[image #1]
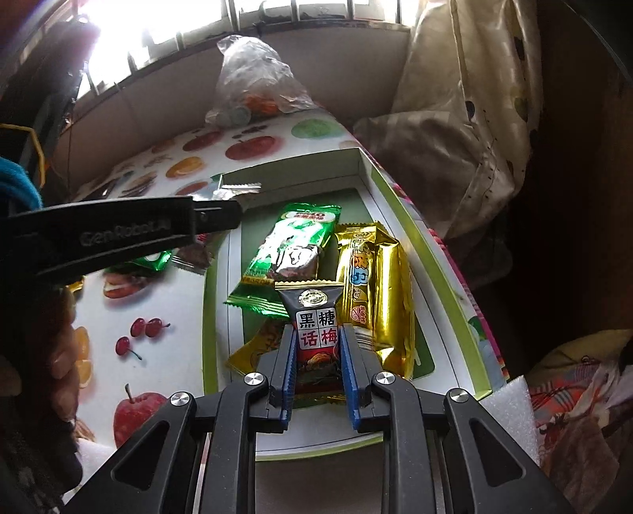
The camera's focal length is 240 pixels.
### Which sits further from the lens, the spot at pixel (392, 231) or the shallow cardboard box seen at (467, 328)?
spot at pixel (392, 231)

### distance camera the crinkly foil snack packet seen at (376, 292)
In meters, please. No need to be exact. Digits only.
0.15

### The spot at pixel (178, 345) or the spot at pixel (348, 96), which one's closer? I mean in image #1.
spot at pixel (178, 345)

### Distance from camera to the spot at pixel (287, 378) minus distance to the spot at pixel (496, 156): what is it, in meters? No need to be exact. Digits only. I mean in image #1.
-0.27

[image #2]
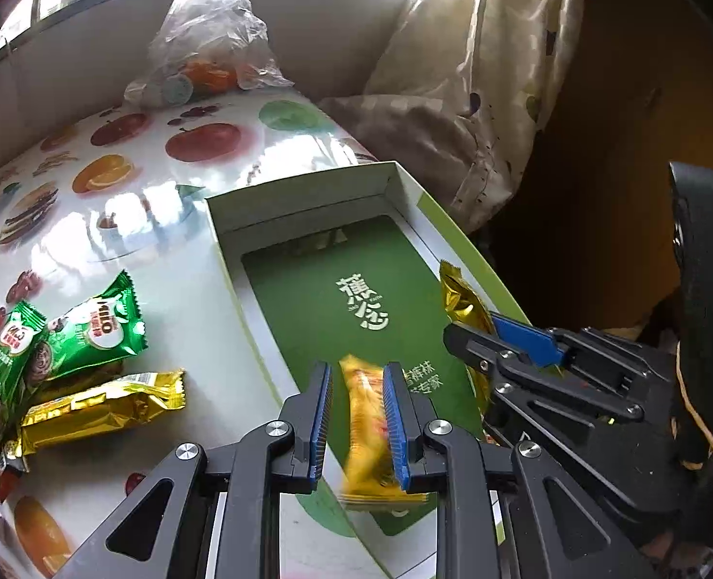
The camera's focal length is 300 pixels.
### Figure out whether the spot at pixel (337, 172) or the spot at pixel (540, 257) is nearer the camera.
spot at pixel (337, 172)

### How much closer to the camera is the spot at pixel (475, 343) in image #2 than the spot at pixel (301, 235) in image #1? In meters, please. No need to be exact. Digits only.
0.04

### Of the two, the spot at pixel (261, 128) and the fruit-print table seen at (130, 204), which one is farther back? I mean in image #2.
spot at pixel (261, 128)

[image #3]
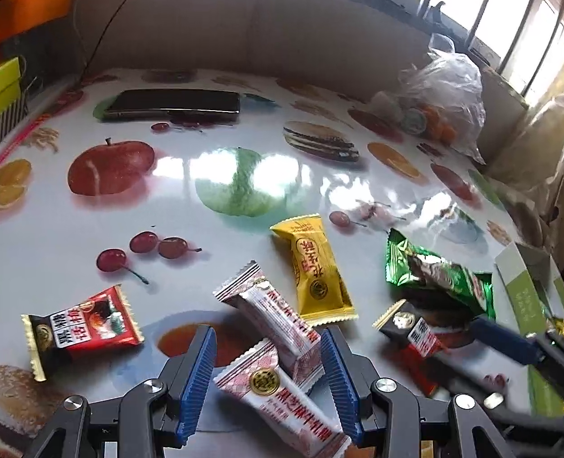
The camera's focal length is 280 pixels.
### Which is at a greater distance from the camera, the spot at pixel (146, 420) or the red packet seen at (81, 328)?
red packet seen at (81, 328)

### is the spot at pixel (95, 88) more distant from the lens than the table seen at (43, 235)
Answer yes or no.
Yes

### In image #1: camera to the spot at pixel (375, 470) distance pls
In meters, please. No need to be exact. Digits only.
0.10

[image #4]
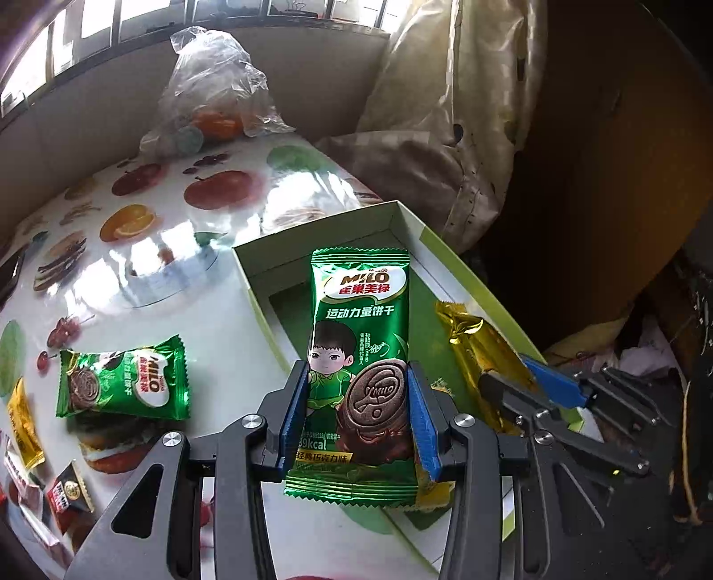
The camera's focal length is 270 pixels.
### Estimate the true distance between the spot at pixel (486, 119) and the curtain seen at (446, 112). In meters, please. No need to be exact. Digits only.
0.09

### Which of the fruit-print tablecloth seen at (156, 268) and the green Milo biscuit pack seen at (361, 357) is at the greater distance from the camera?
fruit-print tablecloth

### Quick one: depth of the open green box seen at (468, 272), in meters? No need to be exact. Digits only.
0.19

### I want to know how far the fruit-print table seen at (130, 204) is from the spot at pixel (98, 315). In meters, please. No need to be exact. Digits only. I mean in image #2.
0.11

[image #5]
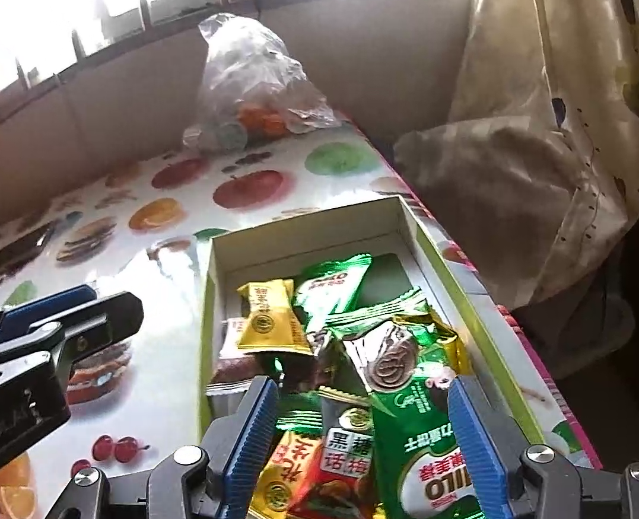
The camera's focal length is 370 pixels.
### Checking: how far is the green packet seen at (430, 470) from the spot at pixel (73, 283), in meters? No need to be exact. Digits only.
0.37

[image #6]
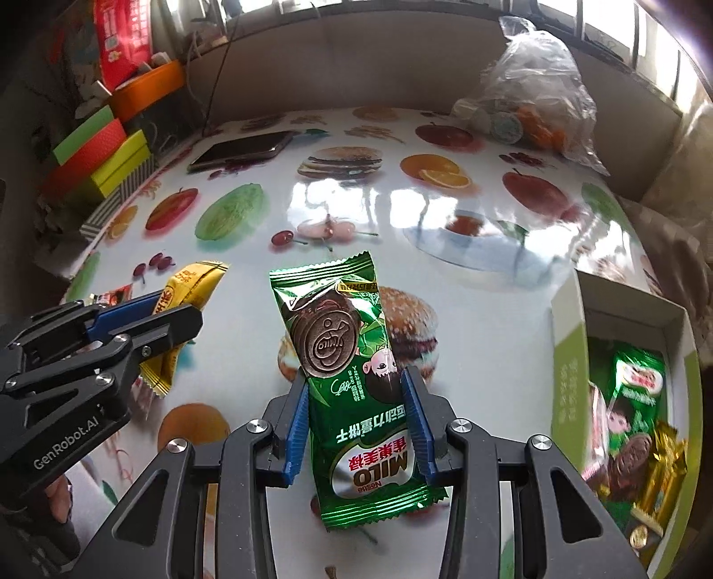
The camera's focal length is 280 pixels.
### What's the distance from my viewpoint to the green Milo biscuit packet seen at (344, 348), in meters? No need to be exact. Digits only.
0.11

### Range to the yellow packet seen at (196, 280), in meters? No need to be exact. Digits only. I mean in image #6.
0.13

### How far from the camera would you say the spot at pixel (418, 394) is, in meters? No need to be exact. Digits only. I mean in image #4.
0.09

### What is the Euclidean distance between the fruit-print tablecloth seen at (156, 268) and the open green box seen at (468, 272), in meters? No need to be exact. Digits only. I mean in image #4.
0.25

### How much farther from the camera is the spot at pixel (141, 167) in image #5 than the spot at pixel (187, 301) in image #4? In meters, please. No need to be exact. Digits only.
0.36

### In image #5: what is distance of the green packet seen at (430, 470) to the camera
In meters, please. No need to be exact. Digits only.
0.11

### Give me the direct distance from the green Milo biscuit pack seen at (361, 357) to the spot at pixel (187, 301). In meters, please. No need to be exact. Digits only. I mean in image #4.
0.14

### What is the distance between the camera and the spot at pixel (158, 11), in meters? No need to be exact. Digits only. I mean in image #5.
0.48

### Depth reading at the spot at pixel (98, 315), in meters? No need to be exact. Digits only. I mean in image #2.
0.12

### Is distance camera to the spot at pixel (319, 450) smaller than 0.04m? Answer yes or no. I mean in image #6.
No

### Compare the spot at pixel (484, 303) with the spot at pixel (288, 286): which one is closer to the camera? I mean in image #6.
spot at pixel (288, 286)

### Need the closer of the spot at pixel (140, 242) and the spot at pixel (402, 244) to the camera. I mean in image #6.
spot at pixel (402, 244)

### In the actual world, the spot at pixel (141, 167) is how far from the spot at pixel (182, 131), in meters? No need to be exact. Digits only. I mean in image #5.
0.09

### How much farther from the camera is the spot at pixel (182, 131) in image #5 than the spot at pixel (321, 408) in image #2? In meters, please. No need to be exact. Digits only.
0.49

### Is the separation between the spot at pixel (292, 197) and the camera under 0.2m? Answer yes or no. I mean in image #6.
No

